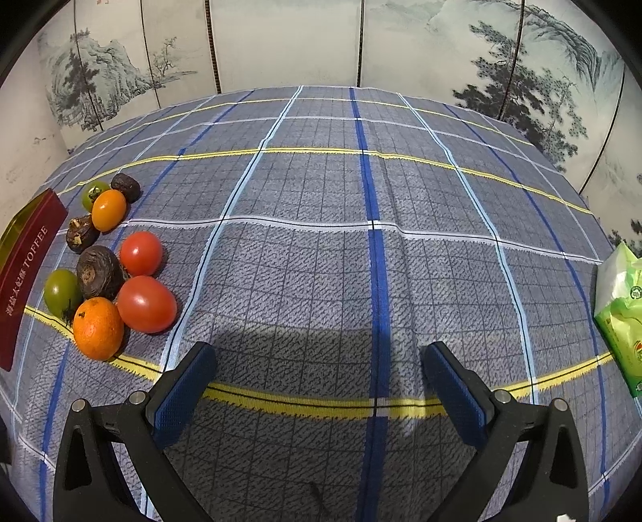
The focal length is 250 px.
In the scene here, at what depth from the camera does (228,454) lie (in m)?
0.082

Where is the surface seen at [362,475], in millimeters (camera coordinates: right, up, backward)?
(18, -86, -77)

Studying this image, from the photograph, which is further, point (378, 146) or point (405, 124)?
point (405, 124)

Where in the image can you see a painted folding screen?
(281,40)

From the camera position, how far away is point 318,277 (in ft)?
0.446

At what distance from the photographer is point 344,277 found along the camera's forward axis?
0.447 ft

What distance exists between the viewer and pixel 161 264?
0.143 metres

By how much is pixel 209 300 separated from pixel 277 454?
0.288 ft

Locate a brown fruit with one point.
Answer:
(98,272)

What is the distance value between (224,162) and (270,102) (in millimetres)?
221

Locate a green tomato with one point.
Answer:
(60,292)

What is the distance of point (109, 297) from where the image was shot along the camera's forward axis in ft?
0.397

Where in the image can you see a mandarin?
(98, 328)

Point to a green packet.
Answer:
(622, 317)

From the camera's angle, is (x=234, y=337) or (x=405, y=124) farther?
(x=405, y=124)

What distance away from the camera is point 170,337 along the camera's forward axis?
113mm

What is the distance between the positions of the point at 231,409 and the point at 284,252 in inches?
3.66

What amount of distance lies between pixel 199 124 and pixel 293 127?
167 millimetres

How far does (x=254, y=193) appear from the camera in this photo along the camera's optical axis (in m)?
0.182

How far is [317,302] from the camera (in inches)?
5.01

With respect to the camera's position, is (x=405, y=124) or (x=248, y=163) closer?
(x=248, y=163)

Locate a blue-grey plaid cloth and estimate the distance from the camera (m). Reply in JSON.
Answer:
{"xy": [321, 249], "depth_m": 0.148}

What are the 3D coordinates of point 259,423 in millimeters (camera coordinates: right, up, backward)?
(-26, -67, -92)
